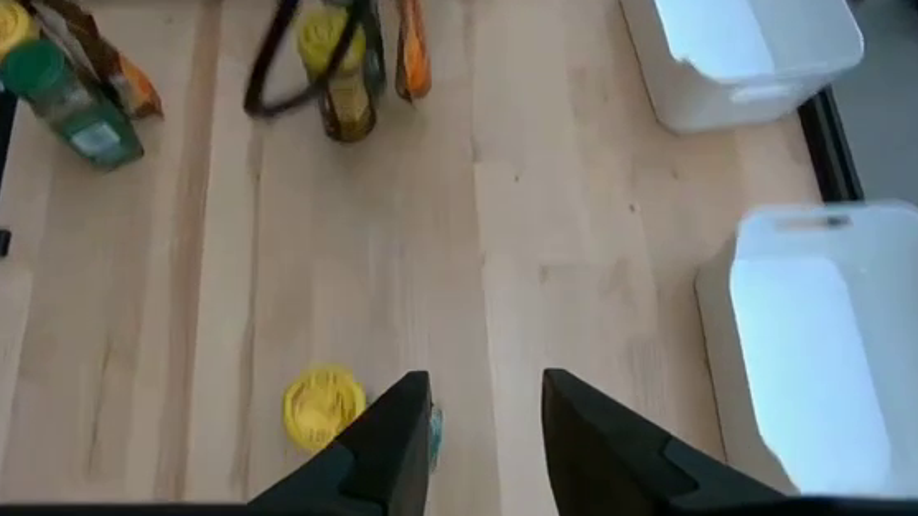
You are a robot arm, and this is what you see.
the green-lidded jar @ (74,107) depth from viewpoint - 397 millimeters
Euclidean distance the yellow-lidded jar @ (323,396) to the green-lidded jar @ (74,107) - 300 millimeters
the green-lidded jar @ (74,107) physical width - 44 millimeters
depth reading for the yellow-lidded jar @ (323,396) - 309 millimeters
